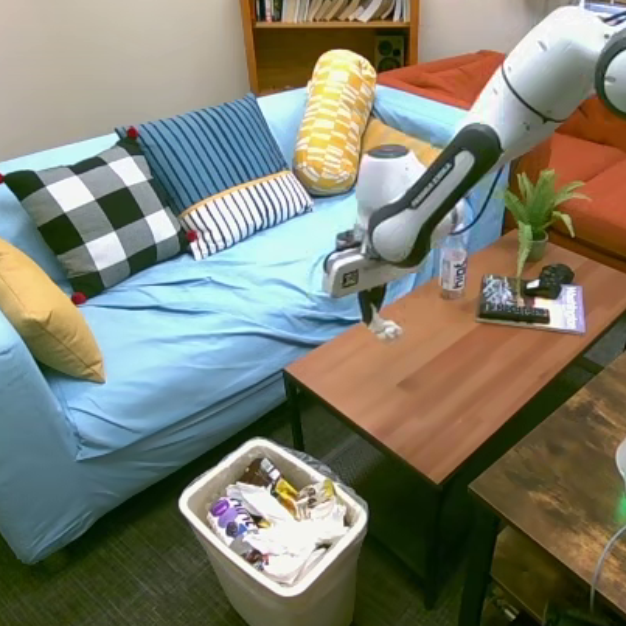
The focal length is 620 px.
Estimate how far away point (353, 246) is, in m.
1.044
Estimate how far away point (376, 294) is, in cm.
114.1
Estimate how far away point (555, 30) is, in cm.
73.8
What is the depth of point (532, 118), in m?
0.789
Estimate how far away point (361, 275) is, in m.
1.077
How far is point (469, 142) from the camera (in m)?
0.804
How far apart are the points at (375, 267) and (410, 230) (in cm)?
21.7
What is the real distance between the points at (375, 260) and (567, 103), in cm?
43.0
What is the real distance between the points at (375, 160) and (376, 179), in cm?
2.9
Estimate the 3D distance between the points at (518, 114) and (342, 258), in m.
0.392
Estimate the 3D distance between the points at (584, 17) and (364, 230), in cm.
46.8
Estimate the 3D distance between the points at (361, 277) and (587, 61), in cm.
51.4
